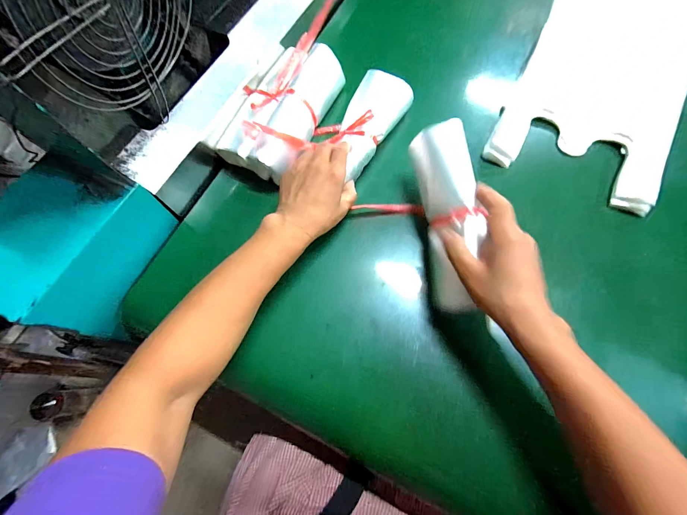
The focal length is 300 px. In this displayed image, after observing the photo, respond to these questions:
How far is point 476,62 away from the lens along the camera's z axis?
481 millimetres

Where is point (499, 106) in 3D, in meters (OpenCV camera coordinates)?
(0.227, -0.219, 0.429)

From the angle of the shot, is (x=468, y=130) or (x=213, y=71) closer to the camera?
(x=213, y=71)

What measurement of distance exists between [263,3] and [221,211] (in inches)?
11.81

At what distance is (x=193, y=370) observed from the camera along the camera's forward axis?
246mm

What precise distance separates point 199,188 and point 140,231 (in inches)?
3.77

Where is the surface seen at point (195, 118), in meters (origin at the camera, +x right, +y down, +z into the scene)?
(-0.187, -0.176, 0.376)

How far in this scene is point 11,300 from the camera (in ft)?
0.926

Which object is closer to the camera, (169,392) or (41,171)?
(169,392)

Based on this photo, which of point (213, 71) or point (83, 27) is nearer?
point (83, 27)

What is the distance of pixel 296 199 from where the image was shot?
321 millimetres

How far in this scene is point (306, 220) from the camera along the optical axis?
32.0 cm

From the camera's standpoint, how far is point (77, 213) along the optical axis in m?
0.298

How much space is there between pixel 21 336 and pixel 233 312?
1.185m

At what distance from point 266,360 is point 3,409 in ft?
3.965

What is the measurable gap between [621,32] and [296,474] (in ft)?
2.511

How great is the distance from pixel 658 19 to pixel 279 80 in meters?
0.541

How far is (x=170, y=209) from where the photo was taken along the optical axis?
0.378 m

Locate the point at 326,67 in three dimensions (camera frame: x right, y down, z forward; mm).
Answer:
(-24, -271, 423)

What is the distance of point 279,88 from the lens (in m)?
0.416

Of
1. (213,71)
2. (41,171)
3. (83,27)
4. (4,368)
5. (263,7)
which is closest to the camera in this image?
(83,27)

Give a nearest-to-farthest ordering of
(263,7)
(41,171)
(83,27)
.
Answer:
1. (83,27)
2. (41,171)
3. (263,7)

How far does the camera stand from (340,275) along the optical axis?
363 millimetres
